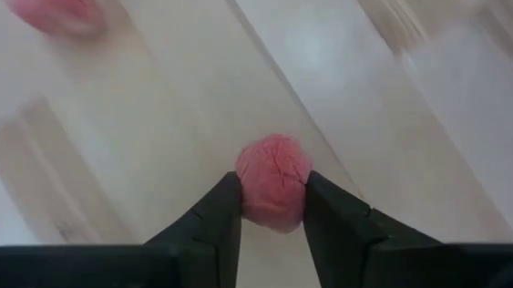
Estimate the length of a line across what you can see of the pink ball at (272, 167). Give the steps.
Physical size ≈ 3.3 cm
Opposite edges: (262, 225), (279, 134)
Size in pixels = √((279 - 262)² + (225 - 134)²) = 93 px
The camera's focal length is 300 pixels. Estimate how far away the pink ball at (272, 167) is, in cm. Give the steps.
Depth = focal length · physical size / size in pixels = 300 · 3.3 / 93 = 10.6 cm
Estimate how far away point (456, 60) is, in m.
0.126
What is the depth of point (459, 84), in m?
0.125
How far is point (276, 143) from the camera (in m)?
0.107
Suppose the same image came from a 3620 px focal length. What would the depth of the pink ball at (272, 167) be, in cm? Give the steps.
Depth = focal length · physical size / size in pixels = 3620 · 3.3 / 93 = 128.5 cm
